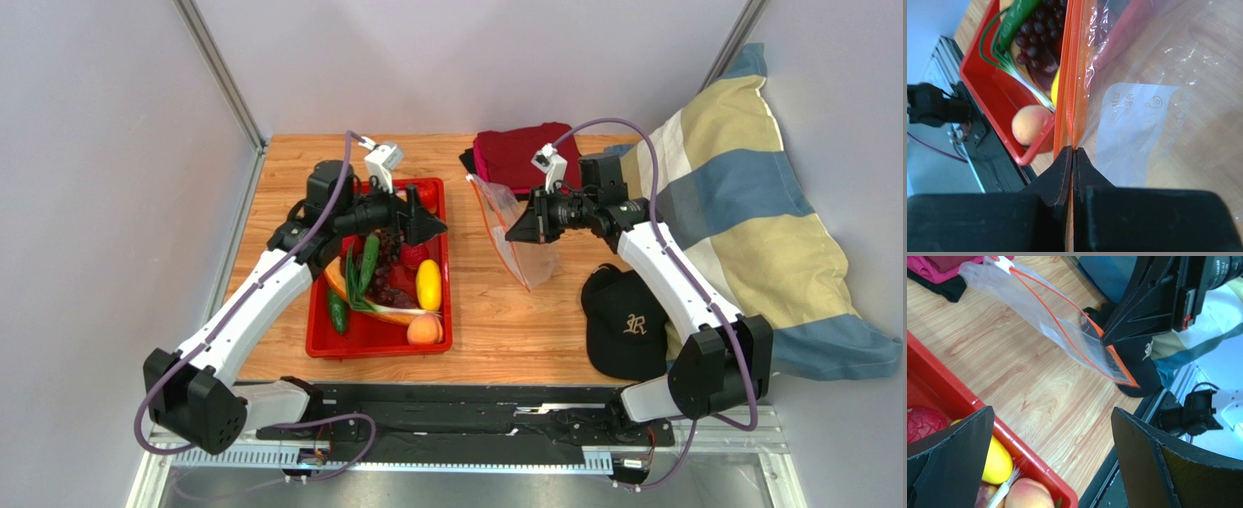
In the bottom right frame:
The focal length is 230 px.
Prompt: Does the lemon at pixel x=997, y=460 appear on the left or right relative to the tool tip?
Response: left

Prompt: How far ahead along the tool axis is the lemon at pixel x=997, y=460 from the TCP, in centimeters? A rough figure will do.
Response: 4

